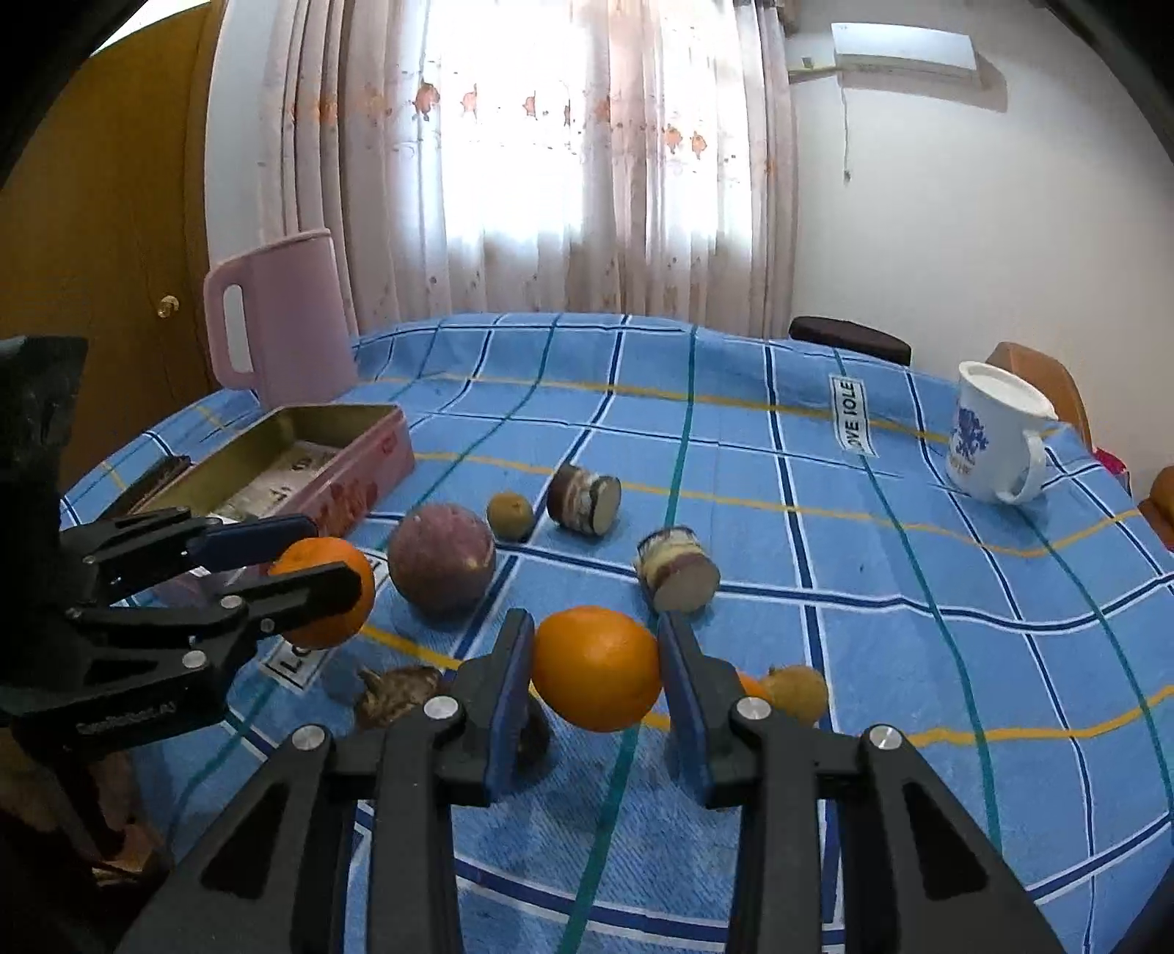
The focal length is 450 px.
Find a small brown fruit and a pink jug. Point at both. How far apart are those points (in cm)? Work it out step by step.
Small brown fruit: pixel (511, 514), depth ≈ 24.0 cm
Pink jug: pixel (283, 316), depth ≈ 39.4 cm
Offset across the image ≈ 38.1 cm
Depth offset = 39.4 − 24.0 = 15.4 cm
Distance = √(offset across the image² + depth offset²) = √(38.1² + 15.4²) = 41.1 cm
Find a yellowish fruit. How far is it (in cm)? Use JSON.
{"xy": [797, 690], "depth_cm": 13.7}
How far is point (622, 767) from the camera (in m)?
0.136
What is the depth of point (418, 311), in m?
1.060
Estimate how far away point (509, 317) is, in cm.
49.9
